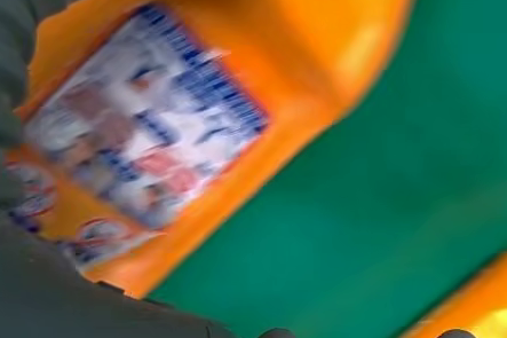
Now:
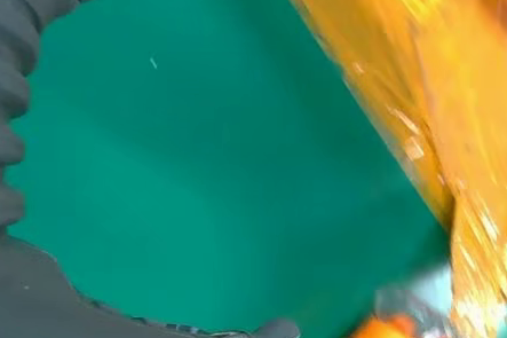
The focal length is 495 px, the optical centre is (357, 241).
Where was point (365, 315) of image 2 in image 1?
out of view
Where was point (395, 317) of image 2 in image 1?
out of view
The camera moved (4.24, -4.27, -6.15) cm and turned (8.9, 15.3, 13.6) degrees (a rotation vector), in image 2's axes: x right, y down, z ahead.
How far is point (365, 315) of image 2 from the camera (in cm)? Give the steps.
Match in image 1: out of view, so can't triangulate
Depth by eye ≈ 42.1 cm
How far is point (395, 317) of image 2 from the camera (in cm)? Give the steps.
Match in image 1: out of view, so can't triangulate
Depth by eye ≈ 40.0 cm
